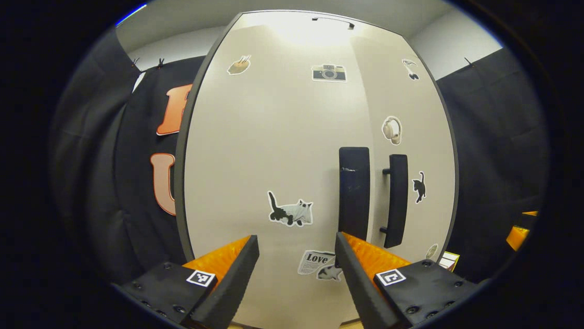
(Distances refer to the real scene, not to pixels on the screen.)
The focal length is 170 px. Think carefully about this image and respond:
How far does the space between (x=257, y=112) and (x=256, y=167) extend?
0.085 m

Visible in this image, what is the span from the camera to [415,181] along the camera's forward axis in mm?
197

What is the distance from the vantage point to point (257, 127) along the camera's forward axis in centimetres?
20.6

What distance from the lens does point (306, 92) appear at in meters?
0.215

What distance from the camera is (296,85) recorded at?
21.7 cm

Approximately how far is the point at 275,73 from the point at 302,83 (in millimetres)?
47

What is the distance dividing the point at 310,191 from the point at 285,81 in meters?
0.181

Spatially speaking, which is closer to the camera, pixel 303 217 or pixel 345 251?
pixel 345 251

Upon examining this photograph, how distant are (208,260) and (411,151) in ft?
0.926

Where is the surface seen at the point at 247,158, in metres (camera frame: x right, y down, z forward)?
(-0.055, -0.008, 0.200)

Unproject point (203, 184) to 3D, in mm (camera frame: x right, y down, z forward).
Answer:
(-116, 29, 194)

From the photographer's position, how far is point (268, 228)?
0.188m

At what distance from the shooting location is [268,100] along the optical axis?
21.3 cm

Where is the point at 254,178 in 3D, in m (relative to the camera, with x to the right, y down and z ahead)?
(-0.046, 0.019, 0.197)

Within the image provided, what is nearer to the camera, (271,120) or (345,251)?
(345,251)

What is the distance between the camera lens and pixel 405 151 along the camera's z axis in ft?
0.666

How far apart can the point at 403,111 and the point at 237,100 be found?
0.850 feet

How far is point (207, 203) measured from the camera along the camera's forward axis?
19.0 cm

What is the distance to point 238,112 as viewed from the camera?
0.210 meters

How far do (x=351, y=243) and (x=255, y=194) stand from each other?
0.125 meters

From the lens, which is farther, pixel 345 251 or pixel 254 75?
pixel 254 75
